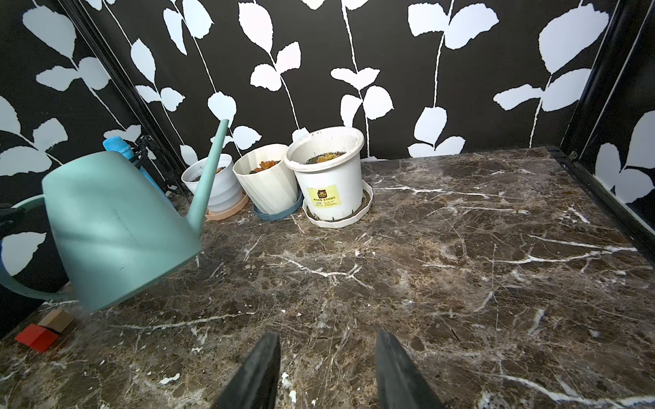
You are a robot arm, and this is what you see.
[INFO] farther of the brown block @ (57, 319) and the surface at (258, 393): the brown block @ (57, 319)
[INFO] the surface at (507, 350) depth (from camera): 27.1 centimeters
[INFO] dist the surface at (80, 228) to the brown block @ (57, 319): 35.6 centimeters
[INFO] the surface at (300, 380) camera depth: 29.7 centimeters
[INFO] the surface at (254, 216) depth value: 59.4 centimeters
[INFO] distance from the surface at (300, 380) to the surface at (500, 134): 67.0 centimeters
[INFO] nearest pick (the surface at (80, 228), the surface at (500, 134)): the surface at (80, 228)
